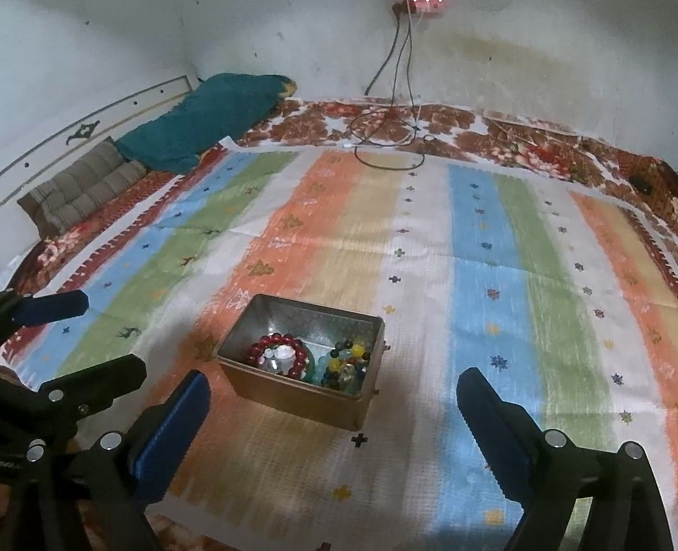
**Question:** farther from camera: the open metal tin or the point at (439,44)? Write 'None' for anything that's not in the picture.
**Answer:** point at (439,44)

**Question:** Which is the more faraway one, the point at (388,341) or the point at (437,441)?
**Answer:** point at (388,341)

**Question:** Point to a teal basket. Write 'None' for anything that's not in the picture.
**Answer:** None

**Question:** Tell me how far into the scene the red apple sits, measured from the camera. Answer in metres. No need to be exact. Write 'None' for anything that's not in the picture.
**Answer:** None

